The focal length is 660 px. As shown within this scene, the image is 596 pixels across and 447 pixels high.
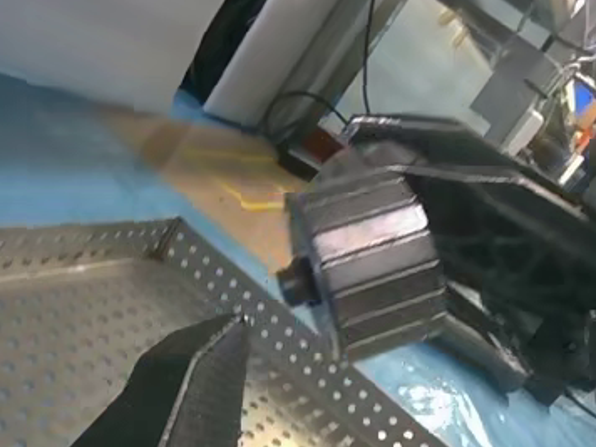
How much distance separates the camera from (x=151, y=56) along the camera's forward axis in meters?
0.83

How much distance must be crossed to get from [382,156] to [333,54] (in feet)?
3.12

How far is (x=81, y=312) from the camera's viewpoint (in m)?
0.41

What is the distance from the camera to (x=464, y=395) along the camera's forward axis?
650mm

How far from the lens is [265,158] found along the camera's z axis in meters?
1.02

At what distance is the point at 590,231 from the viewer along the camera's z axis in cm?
15.5

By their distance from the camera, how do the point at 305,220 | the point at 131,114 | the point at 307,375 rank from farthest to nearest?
the point at 131,114 > the point at 307,375 > the point at 305,220

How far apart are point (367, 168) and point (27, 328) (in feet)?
0.94

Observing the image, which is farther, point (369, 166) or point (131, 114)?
point (131, 114)

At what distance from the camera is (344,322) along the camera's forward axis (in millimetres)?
126

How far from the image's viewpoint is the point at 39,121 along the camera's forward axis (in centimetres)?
64.8

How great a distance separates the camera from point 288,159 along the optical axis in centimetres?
101.9

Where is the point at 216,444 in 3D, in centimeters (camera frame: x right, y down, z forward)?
(-1.1, 2.9, 8.6)

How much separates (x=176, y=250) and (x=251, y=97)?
55.9 cm

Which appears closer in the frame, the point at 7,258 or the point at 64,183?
the point at 7,258

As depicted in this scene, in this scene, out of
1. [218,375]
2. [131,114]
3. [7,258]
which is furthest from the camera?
[131,114]

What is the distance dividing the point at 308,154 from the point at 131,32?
36.2 cm

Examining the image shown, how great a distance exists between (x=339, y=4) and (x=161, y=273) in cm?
67.3

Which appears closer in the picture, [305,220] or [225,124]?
[305,220]

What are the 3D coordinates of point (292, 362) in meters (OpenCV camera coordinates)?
(-0.004, 0.109, 0.509)

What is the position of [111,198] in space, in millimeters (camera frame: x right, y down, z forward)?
(-161, -21, 587)

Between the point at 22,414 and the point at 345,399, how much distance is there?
0.24m

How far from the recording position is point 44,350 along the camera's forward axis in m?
0.36
